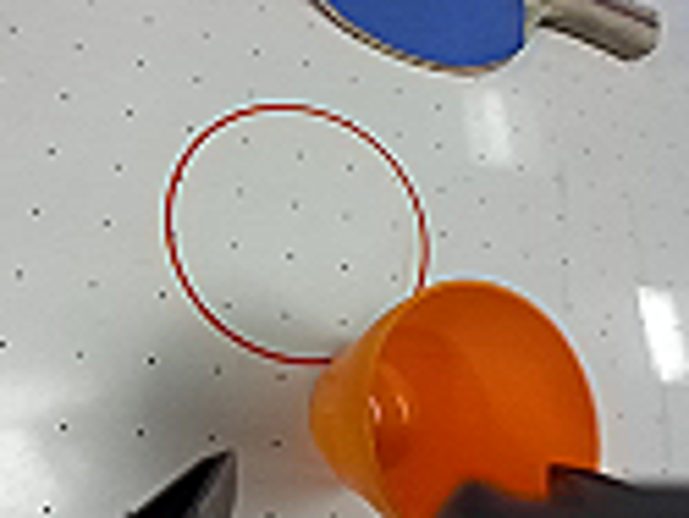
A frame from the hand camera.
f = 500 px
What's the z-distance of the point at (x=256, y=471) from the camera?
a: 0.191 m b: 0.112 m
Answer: a
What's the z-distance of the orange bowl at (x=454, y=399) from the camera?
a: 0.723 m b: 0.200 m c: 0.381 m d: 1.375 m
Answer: b
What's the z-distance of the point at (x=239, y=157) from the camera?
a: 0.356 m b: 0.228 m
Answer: b
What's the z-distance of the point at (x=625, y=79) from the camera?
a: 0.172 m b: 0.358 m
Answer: b
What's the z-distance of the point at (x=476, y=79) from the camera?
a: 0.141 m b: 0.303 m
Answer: b
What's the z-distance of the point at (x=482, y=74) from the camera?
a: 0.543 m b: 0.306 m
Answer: b
